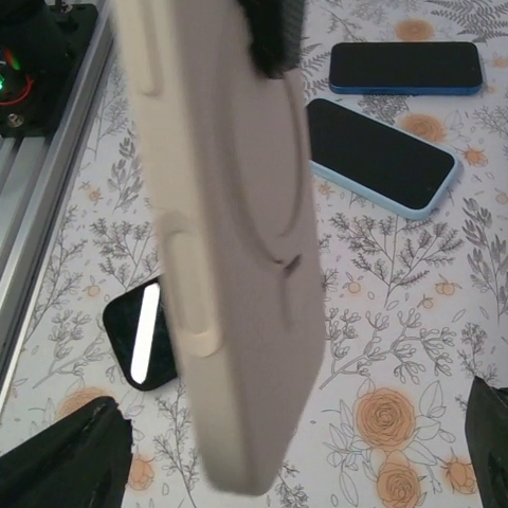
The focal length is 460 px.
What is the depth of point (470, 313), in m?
0.329
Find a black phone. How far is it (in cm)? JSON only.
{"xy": [134, 320], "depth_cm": 32.9}
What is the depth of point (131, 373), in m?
0.311
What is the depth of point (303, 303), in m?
0.122
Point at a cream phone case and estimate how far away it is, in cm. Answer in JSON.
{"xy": [221, 126], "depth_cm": 7.9}
